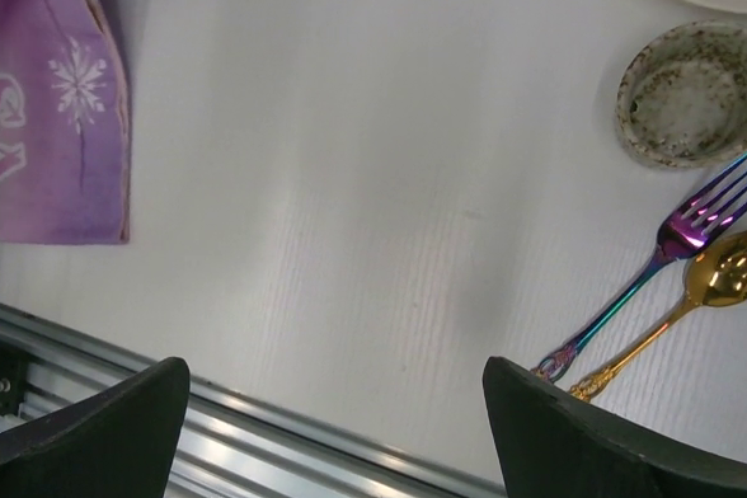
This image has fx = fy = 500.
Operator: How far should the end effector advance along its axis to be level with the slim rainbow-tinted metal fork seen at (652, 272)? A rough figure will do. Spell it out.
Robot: One hundred sixteen millimetres.
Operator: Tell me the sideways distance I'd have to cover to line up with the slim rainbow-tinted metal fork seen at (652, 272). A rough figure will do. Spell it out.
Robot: Right one hundred eighty-four millimetres.
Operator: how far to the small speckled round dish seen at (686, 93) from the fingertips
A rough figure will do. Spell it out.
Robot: Two hundred sixty-seven millimetres.
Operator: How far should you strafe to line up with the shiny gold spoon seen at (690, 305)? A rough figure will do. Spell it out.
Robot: Right two hundred three millimetres.
